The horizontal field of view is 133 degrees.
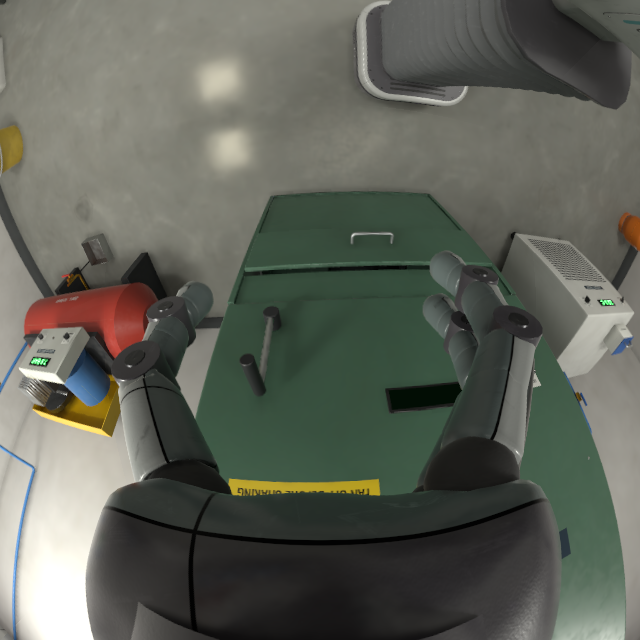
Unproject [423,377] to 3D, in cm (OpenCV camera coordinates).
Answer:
(22.0, 12.2, 54.8)

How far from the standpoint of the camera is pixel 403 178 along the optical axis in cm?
131.7

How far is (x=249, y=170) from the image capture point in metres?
1.283

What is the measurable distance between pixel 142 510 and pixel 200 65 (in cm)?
160.4

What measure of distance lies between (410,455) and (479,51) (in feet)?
2.404

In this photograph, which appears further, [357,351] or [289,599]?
[357,351]

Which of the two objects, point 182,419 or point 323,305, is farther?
point 323,305

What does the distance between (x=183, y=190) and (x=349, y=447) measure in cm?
155.0

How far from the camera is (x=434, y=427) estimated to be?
1.527ft

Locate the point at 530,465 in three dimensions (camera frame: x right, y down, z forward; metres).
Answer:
(0.410, 0.283, 0.373)

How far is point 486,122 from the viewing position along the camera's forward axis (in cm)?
102.7

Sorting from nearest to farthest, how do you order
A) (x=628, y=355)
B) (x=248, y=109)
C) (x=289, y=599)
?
(x=289, y=599)
(x=248, y=109)
(x=628, y=355)

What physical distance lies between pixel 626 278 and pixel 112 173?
14.420 feet

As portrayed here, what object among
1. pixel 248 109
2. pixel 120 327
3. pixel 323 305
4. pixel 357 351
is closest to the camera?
pixel 357 351

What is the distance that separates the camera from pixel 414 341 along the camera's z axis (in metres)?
0.620

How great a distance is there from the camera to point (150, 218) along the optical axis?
1.426 meters

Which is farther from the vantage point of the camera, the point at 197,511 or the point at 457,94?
the point at 457,94

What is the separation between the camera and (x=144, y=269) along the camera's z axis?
5.143ft

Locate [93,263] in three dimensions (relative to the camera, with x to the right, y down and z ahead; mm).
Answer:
(-1707, -426, 1555)

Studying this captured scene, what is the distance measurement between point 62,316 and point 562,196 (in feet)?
11.024

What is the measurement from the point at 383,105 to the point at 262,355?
4.251 feet

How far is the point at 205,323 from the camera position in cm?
199.3

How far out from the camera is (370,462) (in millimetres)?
430
